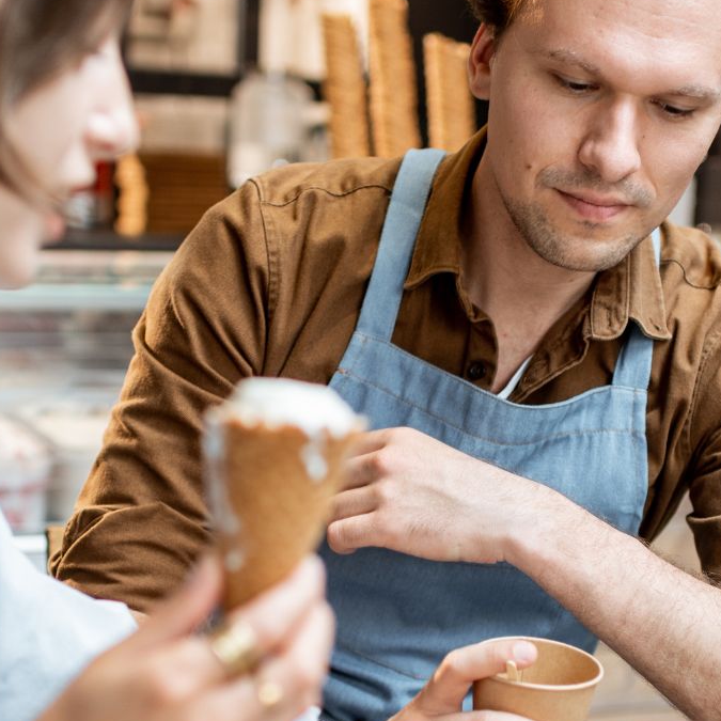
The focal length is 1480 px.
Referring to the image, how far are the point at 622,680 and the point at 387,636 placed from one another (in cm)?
128

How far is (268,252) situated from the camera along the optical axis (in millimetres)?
1626

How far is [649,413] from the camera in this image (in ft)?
5.39

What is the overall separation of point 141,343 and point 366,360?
9.8 inches

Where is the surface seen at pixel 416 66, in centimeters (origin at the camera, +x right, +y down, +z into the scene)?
(21, -112, 559)

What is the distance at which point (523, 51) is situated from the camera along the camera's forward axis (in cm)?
156

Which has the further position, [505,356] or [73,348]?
[73,348]

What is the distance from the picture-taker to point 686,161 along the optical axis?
5.06ft

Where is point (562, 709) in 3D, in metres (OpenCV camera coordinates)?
(0.15, 0.25, 1.08)

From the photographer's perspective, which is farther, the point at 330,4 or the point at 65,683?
the point at 330,4

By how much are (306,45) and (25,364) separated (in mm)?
3331

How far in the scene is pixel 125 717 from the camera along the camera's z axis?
2.10ft

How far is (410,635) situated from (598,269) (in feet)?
1.46

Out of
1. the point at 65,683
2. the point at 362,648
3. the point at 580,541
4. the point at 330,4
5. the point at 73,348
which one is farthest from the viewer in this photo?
the point at 330,4

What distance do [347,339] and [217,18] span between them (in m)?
4.09

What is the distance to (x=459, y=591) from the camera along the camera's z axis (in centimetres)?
161

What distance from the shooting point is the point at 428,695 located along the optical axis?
117 cm

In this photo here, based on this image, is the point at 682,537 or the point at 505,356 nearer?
the point at 505,356

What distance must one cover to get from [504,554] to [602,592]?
0.10m

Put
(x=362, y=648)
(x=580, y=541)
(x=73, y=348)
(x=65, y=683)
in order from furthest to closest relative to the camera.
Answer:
(x=73, y=348)
(x=362, y=648)
(x=580, y=541)
(x=65, y=683)

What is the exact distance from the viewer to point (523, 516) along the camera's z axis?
1363mm

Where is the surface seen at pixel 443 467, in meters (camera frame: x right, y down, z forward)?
(0.08, 0.10, 1.33)

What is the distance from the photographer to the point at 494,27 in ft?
5.61
